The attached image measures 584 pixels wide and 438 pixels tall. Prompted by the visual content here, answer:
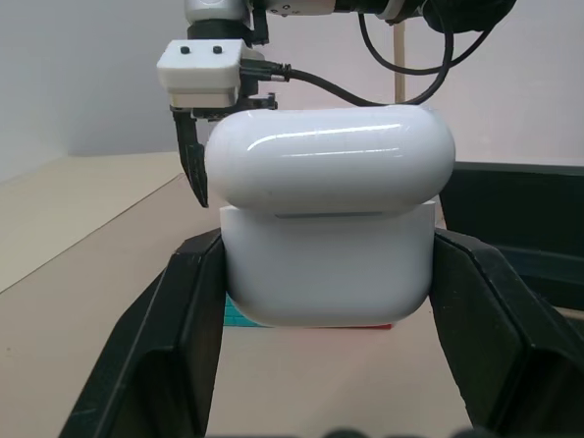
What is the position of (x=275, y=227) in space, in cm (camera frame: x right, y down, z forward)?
(-0.4, 0.2, 8.5)

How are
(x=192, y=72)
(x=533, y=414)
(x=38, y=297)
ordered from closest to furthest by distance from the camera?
(x=533, y=414) < (x=192, y=72) < (x=38, y=297)

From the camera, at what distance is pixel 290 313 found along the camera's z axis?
3.48 inches

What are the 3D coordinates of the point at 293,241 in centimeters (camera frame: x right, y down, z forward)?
(0.0, 0.5, 8.5)

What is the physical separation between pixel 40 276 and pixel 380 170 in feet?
1.157

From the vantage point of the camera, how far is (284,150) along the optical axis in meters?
0.071

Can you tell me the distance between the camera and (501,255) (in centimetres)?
7.4

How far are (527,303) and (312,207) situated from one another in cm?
4.0

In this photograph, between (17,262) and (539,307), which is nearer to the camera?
(539,307)

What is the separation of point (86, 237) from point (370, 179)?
39.6cm

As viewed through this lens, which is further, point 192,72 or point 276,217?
point 192,72

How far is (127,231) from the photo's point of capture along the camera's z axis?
0.397 metres

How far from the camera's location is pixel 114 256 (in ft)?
1.139

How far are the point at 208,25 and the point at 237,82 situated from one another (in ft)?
0.212

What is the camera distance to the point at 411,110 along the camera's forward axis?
0.075 m

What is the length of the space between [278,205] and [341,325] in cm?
3.3

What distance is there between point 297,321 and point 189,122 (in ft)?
0.650

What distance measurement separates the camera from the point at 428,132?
0.238ft

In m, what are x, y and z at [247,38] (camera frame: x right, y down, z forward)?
(-0.031, -0.128, 0.273)

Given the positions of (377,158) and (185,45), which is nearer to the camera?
(377,158)

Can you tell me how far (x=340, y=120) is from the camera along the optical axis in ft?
0.243

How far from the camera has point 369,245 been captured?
0.277ft

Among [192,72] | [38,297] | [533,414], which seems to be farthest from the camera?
[38,297]
